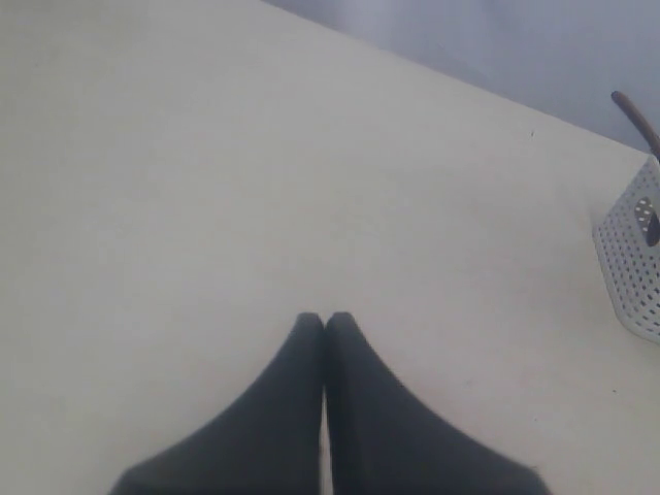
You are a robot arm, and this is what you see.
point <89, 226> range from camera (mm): 304
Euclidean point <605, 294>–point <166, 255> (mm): 345
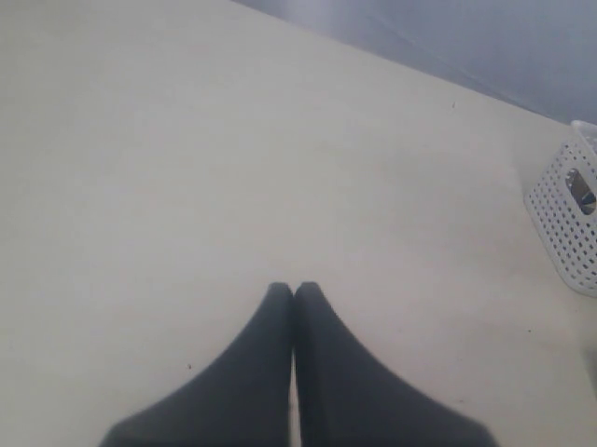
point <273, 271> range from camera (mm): 311
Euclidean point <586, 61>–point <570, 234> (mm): 432
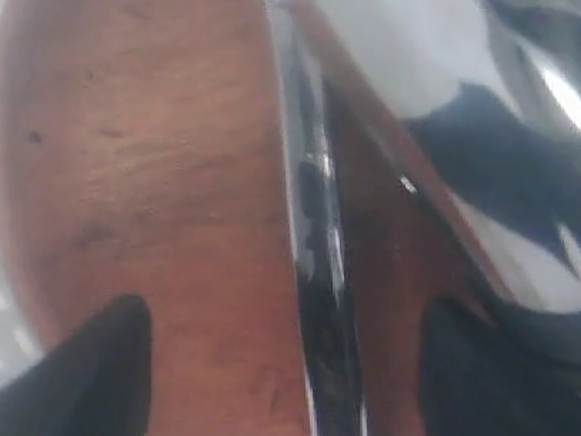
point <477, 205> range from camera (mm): 92
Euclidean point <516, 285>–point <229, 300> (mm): 55
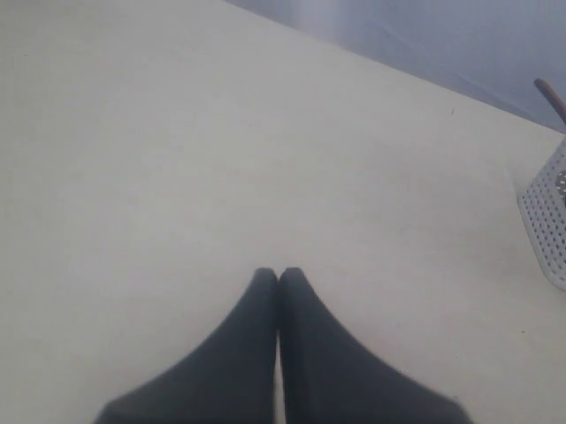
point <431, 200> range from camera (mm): 434
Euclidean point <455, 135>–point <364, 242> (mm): 281
